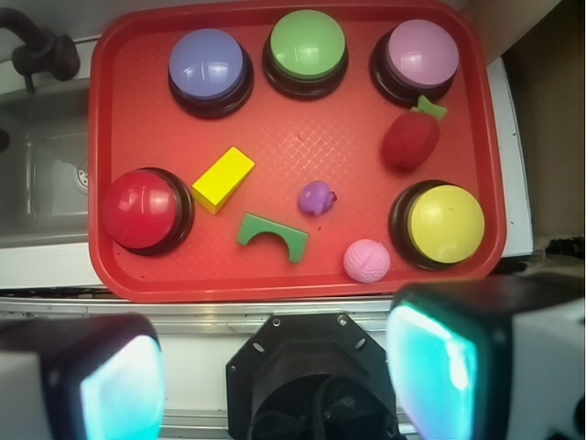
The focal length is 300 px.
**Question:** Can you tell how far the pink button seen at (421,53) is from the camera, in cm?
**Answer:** The pink button seen at (421,53) sits about 27.9 centimeters away.

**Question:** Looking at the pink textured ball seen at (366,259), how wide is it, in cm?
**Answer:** It measures about 4.2 centimeters.

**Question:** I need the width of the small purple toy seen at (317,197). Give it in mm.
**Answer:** Approximately 32 millimeters.

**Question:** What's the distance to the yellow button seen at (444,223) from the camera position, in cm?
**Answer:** Around 26.1 centimeters.

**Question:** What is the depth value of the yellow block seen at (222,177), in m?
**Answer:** Roughly 0.287 meters from the viewpoint.

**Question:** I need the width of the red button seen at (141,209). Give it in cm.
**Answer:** I'd say 7.9 centimeters.

